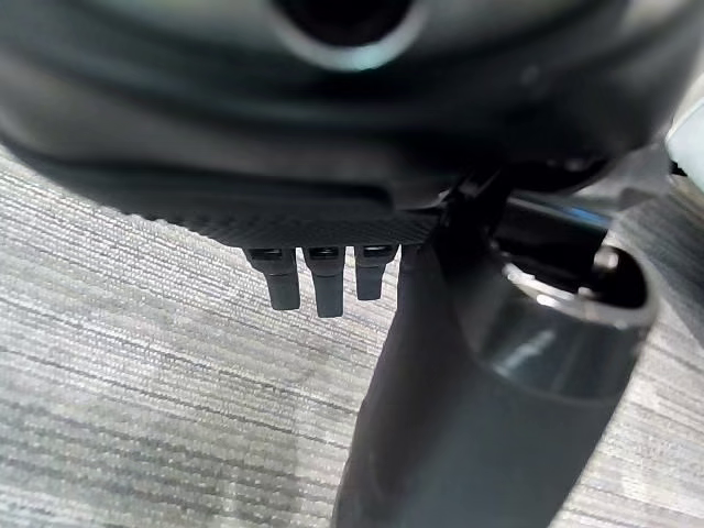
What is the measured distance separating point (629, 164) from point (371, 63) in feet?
0.179

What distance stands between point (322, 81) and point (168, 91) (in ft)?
0.069

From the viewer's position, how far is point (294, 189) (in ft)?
0.206

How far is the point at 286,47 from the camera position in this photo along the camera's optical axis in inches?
1.67

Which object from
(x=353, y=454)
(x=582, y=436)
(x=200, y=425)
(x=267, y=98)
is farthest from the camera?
(x=200, y=425)

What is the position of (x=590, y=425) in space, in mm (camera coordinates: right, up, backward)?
(44, -29, -67)

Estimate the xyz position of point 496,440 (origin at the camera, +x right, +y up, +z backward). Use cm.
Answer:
(2.7, -3.5, -7.1)

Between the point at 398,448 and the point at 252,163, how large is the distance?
75 mm

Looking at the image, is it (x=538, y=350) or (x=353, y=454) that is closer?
(x=538, y=350)

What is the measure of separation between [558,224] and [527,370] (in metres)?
0.029

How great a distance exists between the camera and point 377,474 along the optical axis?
0.091 meters

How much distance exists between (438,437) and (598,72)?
75 mm

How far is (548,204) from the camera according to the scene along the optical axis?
6.4 centimetres

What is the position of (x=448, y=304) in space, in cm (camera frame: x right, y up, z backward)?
(1.8, -0.6, -7.3)

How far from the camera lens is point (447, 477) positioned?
0.260ft

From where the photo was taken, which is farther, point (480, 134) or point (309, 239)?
point (309, 239)

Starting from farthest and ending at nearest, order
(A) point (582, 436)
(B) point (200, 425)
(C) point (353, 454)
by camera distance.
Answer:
1. (B) point (200, 425)
2. (C) point (353, 454)
3. (A) point (582, 436)

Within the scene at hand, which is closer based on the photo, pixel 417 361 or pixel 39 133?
pixel 39 133

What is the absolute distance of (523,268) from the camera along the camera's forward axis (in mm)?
70

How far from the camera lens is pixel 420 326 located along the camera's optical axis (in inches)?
3.23

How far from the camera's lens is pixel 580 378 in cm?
6.3

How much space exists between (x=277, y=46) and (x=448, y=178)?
36 millimetres

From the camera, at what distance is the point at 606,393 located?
0.211 ft
